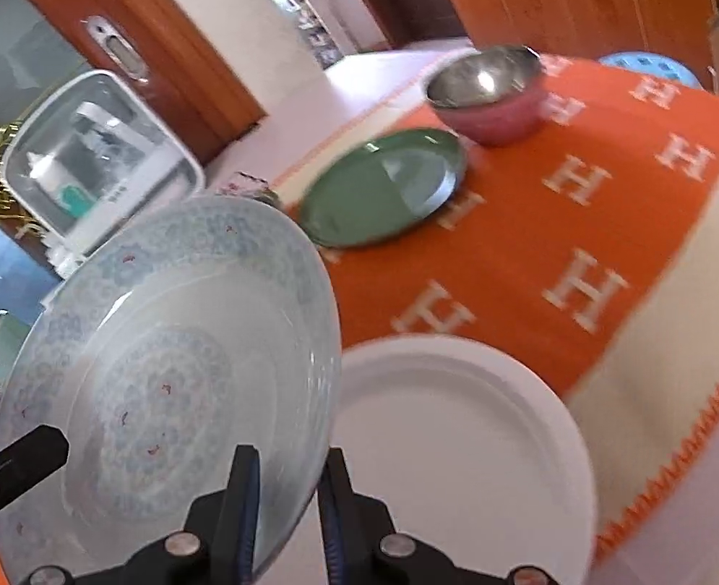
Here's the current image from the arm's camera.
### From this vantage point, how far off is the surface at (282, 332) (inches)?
5.4 in

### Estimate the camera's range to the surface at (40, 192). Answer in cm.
57.8 cm

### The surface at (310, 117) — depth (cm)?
70.7 cm

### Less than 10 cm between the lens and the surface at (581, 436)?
no

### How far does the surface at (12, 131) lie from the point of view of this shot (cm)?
60.4 cm

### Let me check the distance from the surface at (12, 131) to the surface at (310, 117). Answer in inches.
22.3 in

